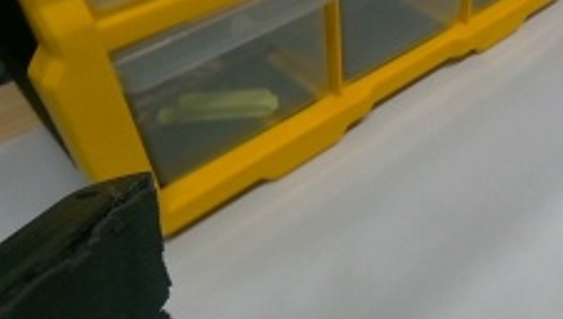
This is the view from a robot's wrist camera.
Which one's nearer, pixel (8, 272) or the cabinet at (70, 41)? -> pixel (8, 272)
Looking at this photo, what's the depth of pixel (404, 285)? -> 0.254 metres
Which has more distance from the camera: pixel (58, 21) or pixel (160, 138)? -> pixel (160, 138)
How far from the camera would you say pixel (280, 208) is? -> 0.299 metres
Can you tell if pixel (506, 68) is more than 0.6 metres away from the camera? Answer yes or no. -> no
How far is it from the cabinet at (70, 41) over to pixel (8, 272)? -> 0.154 metres
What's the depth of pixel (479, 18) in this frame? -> 0.374 metres
